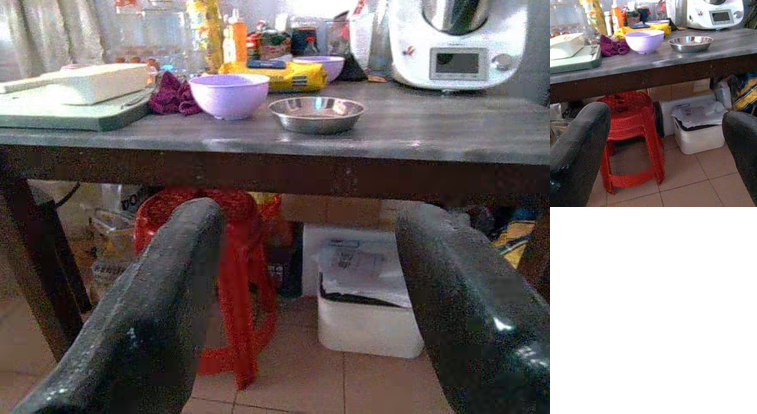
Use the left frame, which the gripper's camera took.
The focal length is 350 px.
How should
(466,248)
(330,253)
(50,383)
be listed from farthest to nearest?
(330,253) > (466,248) > (50,383)

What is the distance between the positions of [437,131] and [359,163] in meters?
0.15

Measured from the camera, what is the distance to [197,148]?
0.52 metres

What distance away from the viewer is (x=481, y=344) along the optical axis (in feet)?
0.20

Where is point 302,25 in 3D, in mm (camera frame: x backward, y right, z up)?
(-995, 78, 507)

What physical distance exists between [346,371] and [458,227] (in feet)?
3.32

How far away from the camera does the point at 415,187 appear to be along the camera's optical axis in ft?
1.68

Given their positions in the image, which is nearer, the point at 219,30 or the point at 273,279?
the point at 219,30

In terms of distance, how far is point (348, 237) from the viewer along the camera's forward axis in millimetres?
1066

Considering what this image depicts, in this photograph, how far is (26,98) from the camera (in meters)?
0.69

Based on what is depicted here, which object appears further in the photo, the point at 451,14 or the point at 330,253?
the point at 330,253

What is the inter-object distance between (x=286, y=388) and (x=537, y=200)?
0.74 meters

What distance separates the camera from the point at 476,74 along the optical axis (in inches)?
29.93

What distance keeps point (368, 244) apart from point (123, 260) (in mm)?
763

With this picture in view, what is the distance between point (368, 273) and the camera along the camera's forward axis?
36.63 inches

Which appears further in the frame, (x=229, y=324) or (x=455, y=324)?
(x=229, y=324)

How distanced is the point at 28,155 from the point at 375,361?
0.97 meters

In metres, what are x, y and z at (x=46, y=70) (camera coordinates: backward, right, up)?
(-1.173, -0.772, 0.443)

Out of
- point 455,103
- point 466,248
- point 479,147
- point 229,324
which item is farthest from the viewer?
point 229,324

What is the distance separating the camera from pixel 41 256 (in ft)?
2.50

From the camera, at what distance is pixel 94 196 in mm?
1147

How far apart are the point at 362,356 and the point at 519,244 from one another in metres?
0.51

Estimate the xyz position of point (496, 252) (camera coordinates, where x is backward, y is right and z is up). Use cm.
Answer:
(-7.1, 4.6, -1.0)
